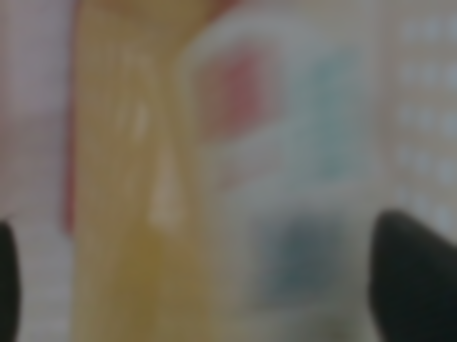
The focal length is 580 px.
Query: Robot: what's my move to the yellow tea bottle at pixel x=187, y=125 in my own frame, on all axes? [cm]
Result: Left 0.1 cm, up 1.9 cm, forward 2.9 cm.
